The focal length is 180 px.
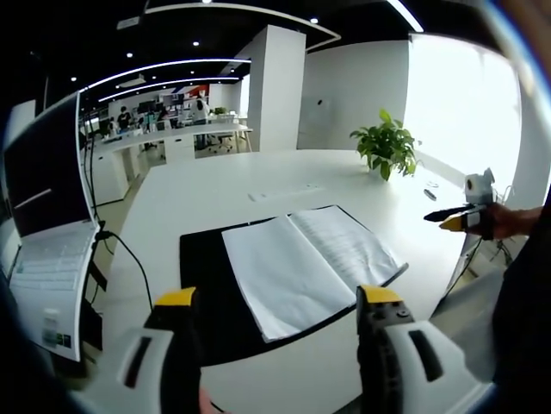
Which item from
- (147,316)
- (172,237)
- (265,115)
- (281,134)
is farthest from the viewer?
(281,134)

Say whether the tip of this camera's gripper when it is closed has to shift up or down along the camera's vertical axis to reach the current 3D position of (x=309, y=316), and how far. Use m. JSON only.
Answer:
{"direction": "down", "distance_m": 0.123}

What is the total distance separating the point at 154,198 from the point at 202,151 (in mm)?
3922

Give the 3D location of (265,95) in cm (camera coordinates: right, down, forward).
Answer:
(-18.9, -172.9, 243.9)

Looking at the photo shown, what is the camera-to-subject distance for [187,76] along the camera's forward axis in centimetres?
463.5

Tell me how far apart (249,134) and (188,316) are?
10.933 feet

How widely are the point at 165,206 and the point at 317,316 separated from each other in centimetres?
54.7

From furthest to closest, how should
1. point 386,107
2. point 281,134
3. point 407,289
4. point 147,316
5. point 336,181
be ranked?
1. point 281,134
2. point 386,107
3. point 336,181
4. point 407,289
5. point 147,316

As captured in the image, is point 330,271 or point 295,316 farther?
point 330,271

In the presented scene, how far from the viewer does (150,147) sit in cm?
431.4

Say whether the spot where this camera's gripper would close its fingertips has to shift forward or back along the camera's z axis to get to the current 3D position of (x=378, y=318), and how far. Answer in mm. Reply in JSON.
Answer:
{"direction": "back", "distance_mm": 54}

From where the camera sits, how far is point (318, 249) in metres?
0.40

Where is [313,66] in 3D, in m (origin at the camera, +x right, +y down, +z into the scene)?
(0.752, -2.917, 2.910)

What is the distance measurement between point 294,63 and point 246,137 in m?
1.57

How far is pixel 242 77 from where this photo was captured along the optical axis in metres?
5.63

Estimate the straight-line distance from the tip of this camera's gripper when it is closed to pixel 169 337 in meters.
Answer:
0.08

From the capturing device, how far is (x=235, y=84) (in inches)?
228.34

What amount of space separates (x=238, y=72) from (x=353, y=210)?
7264mm

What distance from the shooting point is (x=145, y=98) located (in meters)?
4.20

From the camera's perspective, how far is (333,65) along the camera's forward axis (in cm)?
251.6

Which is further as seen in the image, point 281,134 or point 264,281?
point 281,134

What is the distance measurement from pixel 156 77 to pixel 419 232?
7.15m

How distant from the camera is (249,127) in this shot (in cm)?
300.1

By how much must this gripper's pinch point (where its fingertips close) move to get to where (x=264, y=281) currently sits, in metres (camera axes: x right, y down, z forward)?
(-0.028, 0.082, 0.206)

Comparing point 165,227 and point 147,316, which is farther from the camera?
point 165,227

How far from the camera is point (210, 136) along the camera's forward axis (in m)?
4.03

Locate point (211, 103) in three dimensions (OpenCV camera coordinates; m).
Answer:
(-2.554, -3.985, 5.833)
